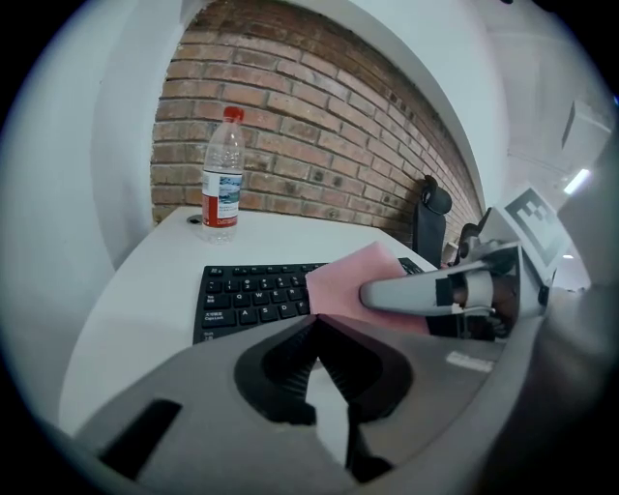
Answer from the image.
<question>Which object lies further away from the lens, the surface at [386, 334] or the surface at [194, 246]?</question>
<answer>the surface at [194, 246]</answer>
<question>Need the farther of the surface at [430, 170] and the surface at [344, 296] from the camera.</question>
<answer>the surface at [430, 170]</answer>
<question>is the camera less than 100 cm away from the surface at [351, 222]
Write 1 for yes and 0 for no.</question>
<answer>1</answer>
<question>Identify whichever of the surface at [324, 164] and the surface at [244, 226] lies farther from the camera.</question>
<answer>the surface at [324, 164]</answer>
<question>Straight-line distance, the surface at [344, 296] to the surface at [386, 334]?</question>
<answer>6.9 cm</answer>
